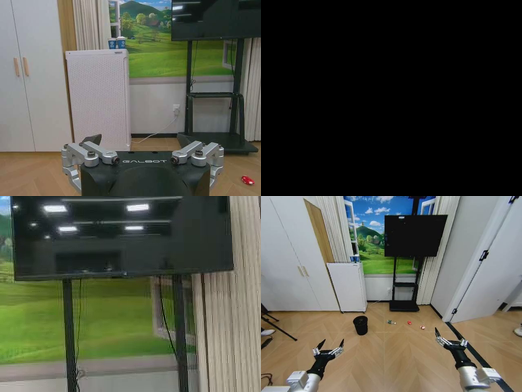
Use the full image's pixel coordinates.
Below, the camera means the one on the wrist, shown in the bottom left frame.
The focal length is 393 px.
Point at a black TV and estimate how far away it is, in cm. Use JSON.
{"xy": [120, 211], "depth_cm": 170.8}
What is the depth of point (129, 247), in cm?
170.8
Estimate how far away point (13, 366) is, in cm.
190.8
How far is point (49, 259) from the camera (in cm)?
169.3
